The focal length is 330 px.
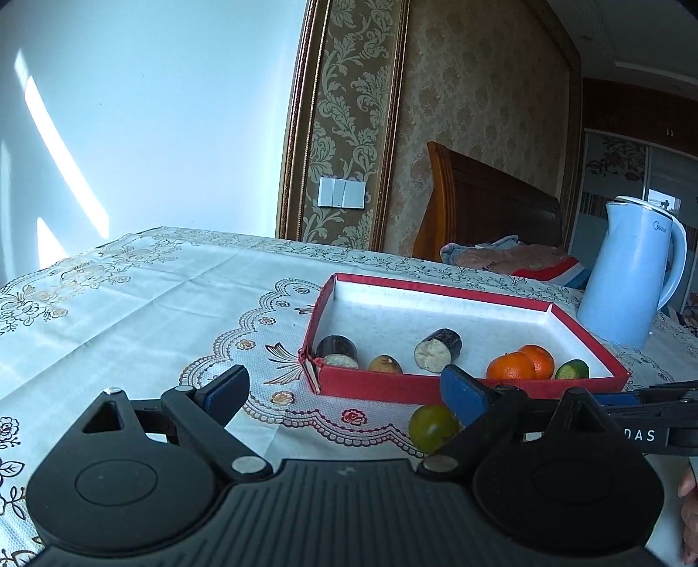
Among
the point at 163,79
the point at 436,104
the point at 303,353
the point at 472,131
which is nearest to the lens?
the point at 303,353

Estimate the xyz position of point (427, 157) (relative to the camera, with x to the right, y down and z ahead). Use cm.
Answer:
(33.3, -53.9, 122.5)

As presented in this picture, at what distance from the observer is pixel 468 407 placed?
106 millimetres

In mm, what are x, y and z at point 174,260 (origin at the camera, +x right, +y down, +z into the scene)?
(-271, -47, 467)

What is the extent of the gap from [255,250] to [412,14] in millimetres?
1151

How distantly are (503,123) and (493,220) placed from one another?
0.607 metres

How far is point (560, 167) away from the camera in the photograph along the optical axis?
85.79 inches

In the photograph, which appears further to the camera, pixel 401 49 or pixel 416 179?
pixel 416 179

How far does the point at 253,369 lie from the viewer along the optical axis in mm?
249

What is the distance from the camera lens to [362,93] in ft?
2.960

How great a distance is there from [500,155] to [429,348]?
1.719 meters

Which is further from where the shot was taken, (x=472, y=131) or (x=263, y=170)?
(x=472, y=131)

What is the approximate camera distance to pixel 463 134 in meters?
1.315

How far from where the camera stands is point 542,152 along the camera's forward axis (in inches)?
74.70

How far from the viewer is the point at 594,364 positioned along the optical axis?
285mm

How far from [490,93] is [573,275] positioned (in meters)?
1.063

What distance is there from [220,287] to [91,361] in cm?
20.6

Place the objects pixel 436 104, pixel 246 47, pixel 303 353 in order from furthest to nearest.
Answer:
pixel 436 104 → pixel 246 47 → pixel 303 353

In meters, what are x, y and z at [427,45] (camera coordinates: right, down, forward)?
(0.336, -1.000, 1.025)

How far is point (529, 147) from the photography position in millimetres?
1748

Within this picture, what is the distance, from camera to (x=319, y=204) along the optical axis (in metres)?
0.956

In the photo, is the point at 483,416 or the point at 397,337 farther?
the point at 397,337

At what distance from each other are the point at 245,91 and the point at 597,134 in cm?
367.4
